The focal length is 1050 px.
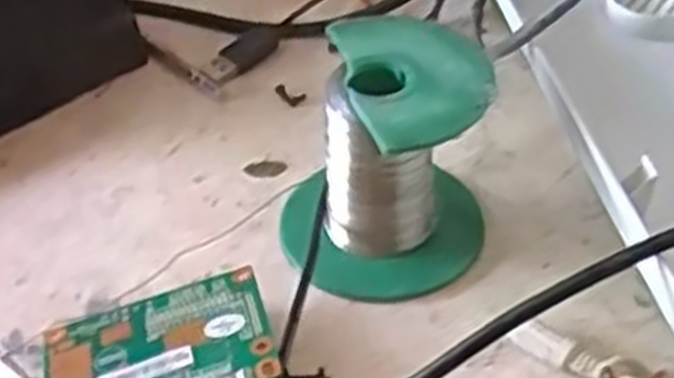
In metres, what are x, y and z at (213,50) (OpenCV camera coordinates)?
(-0.053, -0.059, 0.449)

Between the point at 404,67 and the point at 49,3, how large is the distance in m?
0.160

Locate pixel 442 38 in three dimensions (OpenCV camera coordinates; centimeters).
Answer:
(3.4, -4.9, 34.2)

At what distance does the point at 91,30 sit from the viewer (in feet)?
1.407

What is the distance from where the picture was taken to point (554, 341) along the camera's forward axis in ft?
1.053

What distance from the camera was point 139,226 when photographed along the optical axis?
0.377m

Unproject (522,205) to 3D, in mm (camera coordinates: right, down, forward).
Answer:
(65, 6, 374)

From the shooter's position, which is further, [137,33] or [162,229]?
[137,33]

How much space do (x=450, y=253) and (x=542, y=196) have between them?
0.044 meters

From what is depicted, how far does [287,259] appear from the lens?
1.195 ft

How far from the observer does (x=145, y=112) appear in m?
0.424

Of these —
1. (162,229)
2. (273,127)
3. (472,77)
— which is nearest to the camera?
(472,77)

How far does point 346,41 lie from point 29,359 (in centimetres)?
14.6

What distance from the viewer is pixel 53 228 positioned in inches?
14.89

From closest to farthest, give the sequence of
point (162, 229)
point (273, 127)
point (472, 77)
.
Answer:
1. point (472, 77)
2. point (162, 229)
3. point (273, 127)

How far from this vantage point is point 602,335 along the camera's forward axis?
335 millimetres

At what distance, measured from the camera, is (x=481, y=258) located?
1.165ft

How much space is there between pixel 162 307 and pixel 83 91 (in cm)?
13.5

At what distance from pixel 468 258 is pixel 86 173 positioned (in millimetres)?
149

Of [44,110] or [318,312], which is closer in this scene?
[318,312]

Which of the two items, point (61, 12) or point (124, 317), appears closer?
point (124, 317)

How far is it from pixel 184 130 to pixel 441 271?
0.408 feet

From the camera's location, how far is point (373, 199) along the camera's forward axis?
1.131ft
